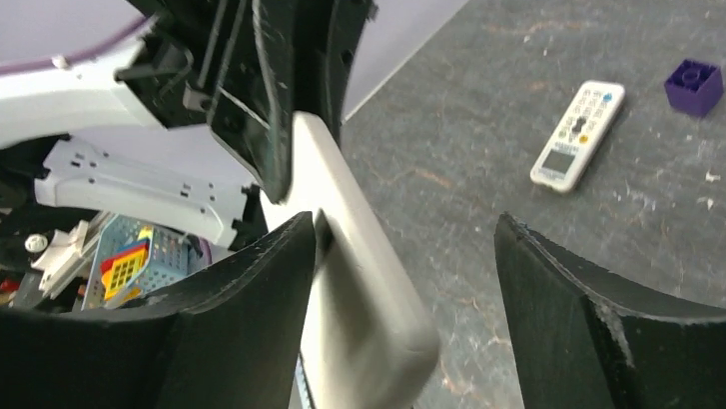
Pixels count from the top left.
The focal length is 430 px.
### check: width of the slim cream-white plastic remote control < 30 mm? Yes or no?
no

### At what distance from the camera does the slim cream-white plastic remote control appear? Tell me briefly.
442 mm from the camera.

